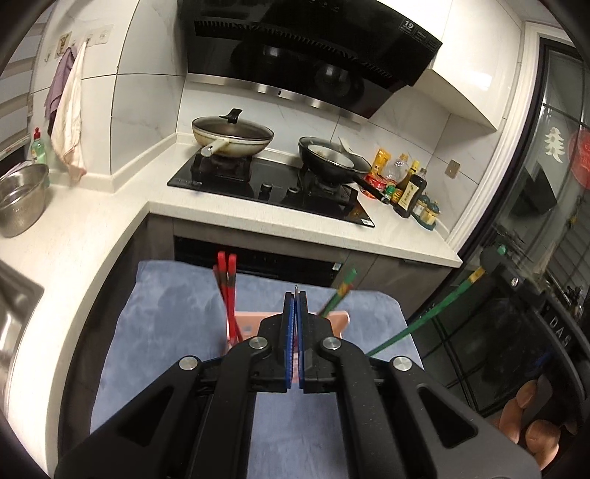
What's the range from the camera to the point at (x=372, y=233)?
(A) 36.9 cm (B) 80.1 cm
B
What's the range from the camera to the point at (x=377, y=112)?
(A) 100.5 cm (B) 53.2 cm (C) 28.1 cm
A
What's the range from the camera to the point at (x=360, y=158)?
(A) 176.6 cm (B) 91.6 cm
B
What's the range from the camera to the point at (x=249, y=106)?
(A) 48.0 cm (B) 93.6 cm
B
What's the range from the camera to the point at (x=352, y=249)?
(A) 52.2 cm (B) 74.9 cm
B
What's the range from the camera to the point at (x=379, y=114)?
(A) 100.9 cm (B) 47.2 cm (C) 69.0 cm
A
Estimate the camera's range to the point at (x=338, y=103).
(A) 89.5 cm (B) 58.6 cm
A
